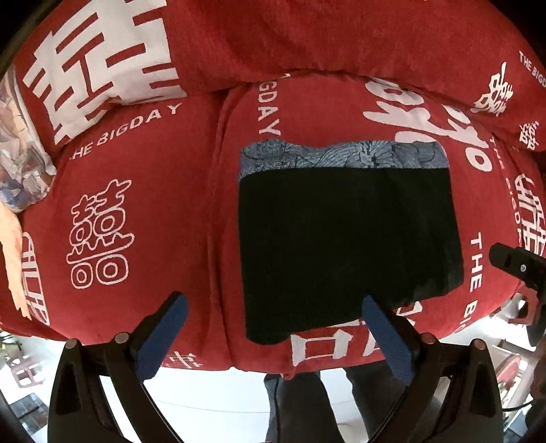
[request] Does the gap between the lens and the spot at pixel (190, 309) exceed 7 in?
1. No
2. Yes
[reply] 2. Yes
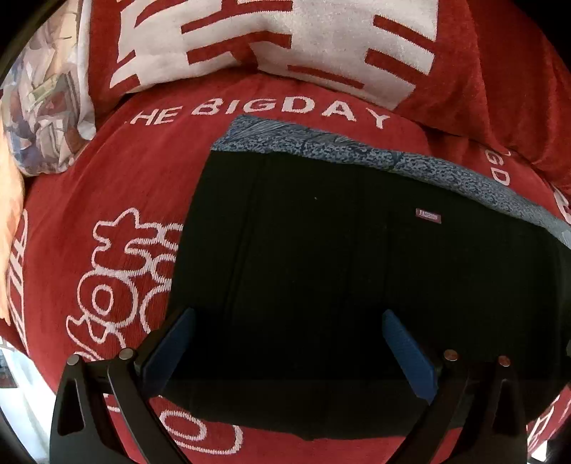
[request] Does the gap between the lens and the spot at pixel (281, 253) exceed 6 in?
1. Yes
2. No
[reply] 2. No
